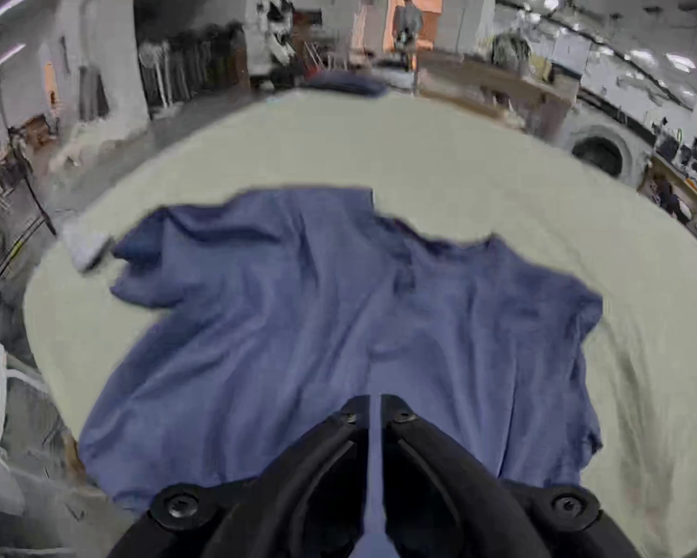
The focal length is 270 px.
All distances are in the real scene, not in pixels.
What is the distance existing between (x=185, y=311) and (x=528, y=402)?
1.016ft

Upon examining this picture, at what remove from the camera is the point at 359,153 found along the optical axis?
0.373 m

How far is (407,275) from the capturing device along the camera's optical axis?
25.0 centimetres

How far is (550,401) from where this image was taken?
177 mm

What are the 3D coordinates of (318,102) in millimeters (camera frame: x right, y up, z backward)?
(-73, 394, -514)

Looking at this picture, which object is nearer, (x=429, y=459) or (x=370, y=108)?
(x=429, y=459)

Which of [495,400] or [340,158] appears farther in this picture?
[340,158]

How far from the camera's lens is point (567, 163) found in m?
0.498

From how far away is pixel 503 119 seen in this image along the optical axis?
0.648 meters

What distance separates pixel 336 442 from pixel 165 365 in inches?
7.25

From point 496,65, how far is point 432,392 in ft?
5.152

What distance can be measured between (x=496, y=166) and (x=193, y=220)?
1.542ft

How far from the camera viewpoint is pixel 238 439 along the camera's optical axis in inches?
6.35

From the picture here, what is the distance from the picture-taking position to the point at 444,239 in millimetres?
275

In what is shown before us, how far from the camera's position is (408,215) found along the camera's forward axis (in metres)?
0.296

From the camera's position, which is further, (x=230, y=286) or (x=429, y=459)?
(x=230, y=286)

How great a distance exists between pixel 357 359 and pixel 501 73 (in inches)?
62.61

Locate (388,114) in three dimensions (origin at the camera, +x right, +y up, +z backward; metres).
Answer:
(0.079, 0.346, -0.491)

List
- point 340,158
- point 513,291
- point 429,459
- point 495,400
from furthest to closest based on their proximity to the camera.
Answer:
point 340,158, point 513,291, point 495,400, point 429,459

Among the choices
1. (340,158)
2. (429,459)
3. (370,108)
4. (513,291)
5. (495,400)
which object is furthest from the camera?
(370,108)

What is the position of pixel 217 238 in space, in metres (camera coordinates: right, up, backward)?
(-0.134, 0.041, -0.252)

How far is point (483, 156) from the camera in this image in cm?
41.8

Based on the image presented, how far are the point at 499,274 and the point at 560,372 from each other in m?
0.122
